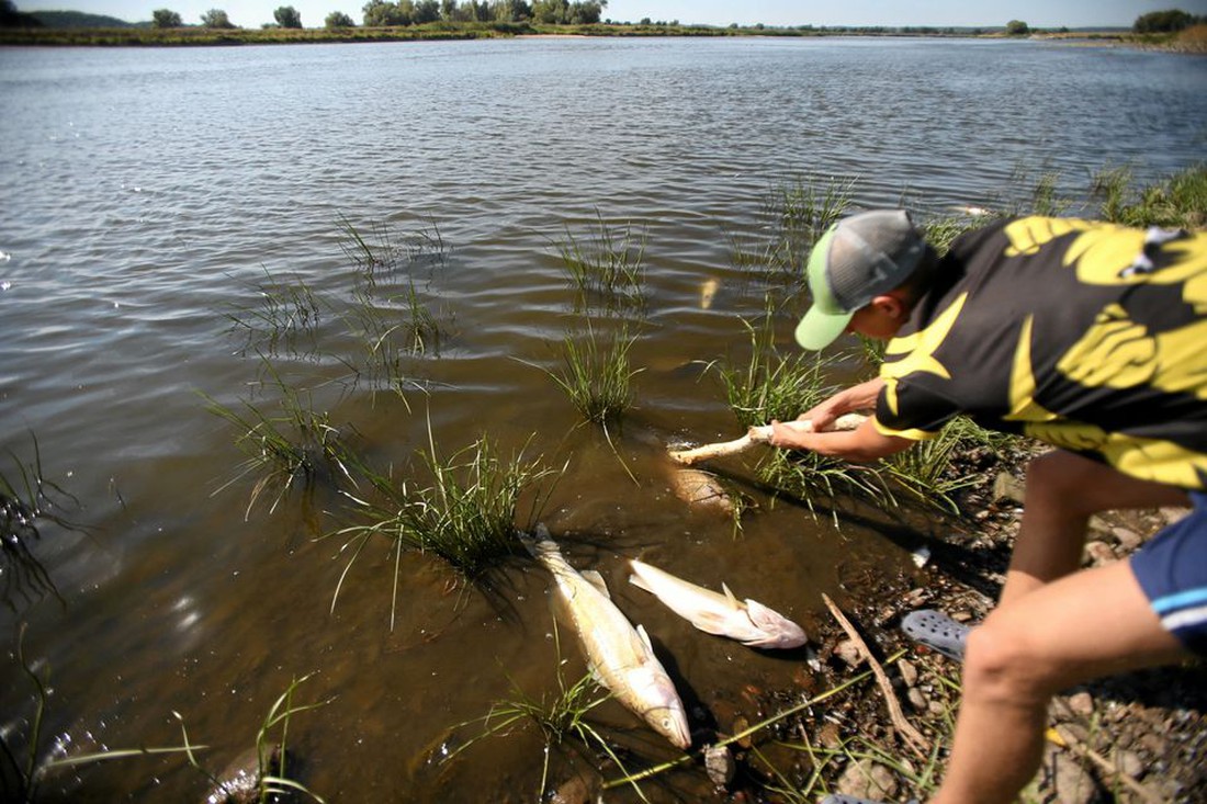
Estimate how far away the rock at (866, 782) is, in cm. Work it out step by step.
Endpoints: (836, 783), (898, 783)
Physical span: about 24.2 cm
Span in pixels = 898 - 836 = 62 px
Focal length: about 580 px
Depth = focal length * physical span / span in pixels = 580 * 24.2 / 62 = 226.4 cm
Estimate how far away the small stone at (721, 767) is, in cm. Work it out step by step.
Endpoints: (719, 744), (719, 788)
Physical span: about 17.7 cm
Span in pixels = 788 - 744 = 44 px
Depth = focal length * physical span / span in pixels = 580 * 17.7 / 44 = 233.3 cm
